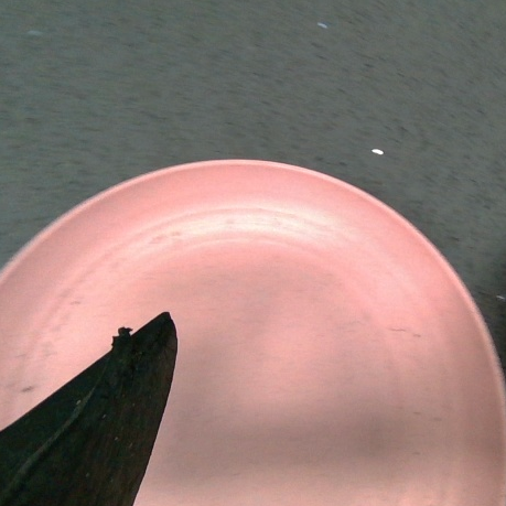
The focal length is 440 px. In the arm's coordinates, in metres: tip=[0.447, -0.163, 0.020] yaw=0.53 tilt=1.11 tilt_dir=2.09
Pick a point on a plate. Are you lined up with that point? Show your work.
Plate: at (340, 383)
Going straight down, the gripper lands at: (326, 429)
Error right in the image ≈ 0.006 m
Error up in the image ≈ 0.020 m
Image right, in the arm's axes = (cos(yaw), sin(yaw)) = (cos(0.53), sin(0.53)) = (0.863, 0.506)
Image up, in the arm's axes = (-sin(yaw), cos(yaw)) = (-0.506, 0.863)
Move = error right × image right + error up × image up = 0.006 × (0.863, 0.506) + 0.020 × (-0.506, 0.863) = (-0.005, 0.020) m
New position = tip + move = (0.447, -0.163) + (-0.005, 0.020) = (0.442, -0.143) m
Distance to move = √((-0.005)² + 0.020²) = 0.021 m
Lined up (within 0.02 m)? 0.021 ≥ 0.02, so no
